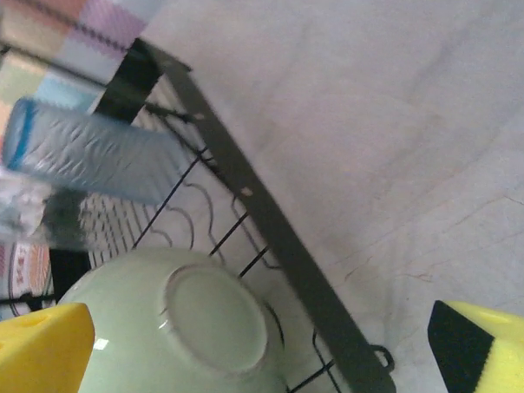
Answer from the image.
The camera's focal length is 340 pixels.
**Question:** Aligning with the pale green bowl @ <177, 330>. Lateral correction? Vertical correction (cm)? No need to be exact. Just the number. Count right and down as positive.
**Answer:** (-4, 7)

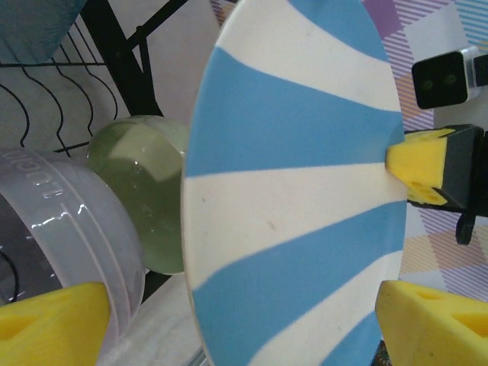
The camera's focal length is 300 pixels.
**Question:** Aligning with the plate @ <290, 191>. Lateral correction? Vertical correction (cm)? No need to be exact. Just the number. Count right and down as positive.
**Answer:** (2, -2)

